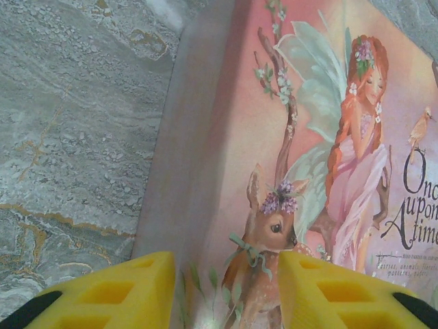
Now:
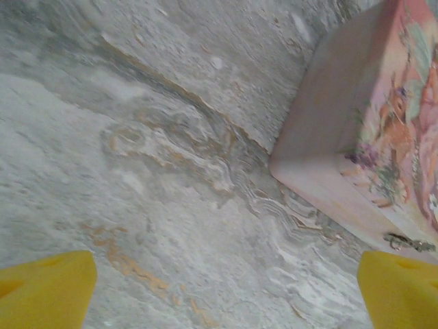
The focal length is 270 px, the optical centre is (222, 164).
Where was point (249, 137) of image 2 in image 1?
[75, 222]
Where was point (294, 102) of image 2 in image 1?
[156, 140]
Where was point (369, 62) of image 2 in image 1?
[221, 102]
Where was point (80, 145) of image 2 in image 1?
out of view
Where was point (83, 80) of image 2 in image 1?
out of view
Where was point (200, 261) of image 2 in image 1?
out of view
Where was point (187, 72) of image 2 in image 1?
out of view
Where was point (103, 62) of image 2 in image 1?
out of view
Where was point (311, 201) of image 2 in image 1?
hidden
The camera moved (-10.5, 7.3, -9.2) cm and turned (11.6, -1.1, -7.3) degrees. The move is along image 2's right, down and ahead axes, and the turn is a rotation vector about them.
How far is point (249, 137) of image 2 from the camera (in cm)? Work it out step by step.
Same point in image 1: (75, 222)
Lens distortion: small
Without the rotation = (75, 222) rotated by (-11.6, 1.1, 7.3) degrees = (63, 261)
Shift in x = 63 - 249 = -186 px
Pixels from centre = 63 - 222 = -159 px
Depth = (focal length × move right - pixels from centre × move ahead) / shift = (270 × (-10.5) - (-159) × (-9.2)) / (-186) = (-2835 - 1462.8) / (-186) = -4297.8 / (-186) = 23.1 cm
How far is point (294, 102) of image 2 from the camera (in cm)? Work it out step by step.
Same point in image 1: (156, 140)
Lens distortion: small
Without the rotation = (156, 140) rotated by (-11.6, 1.1, 7.3) degrees = (162, 187)
Shift in x = 162 - 294 = -132 px
Pixels from centre = 162 - 222 = -60 px
Depth = (focal length × move right - pixels from centre × move ahead) / shift = (270 × (-10.5) - (-60) × (-9.2)) / (-132) = (-2835 - 552) / (-132) = -3387 / (-132) = 25.7 cm
